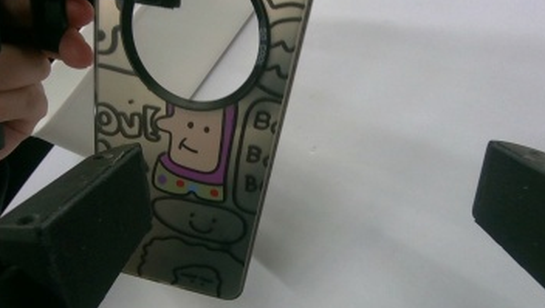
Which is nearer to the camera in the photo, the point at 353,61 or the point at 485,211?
the point at 485,211

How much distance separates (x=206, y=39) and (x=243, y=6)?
0.191 ft

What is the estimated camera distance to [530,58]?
183mm

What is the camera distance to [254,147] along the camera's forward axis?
138mm

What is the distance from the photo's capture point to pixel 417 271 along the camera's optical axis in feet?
0.544

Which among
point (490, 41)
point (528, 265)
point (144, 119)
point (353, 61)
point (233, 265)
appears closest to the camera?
point (528, 265)

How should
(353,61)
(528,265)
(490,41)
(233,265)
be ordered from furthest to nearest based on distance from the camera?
1. (353,61)
2. (490,41)
3. (233,265)
4. (528,265)

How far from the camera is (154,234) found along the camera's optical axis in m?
0.158

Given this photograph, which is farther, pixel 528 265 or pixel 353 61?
pixel 353 61

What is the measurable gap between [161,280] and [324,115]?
0.154 meters

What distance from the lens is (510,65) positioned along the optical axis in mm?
188

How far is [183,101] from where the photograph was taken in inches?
5.33

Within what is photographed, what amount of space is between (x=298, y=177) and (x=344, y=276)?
2.99 inches

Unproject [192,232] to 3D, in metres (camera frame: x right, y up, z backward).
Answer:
(-0.037, -0.036, -0.156)

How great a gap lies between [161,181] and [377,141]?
134mm

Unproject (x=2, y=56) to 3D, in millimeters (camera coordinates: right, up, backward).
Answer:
(-126, 46, -163)

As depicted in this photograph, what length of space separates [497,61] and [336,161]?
4.43 inches

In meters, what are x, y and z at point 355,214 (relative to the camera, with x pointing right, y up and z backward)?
(0.050, -0.036, -0.199)

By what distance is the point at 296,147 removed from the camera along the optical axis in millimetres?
248

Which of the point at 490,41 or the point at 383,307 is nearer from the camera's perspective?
the point at 383,307

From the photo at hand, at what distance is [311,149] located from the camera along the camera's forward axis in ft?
0.785

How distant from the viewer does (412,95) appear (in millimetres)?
215

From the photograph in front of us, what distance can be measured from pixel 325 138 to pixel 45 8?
0.174m
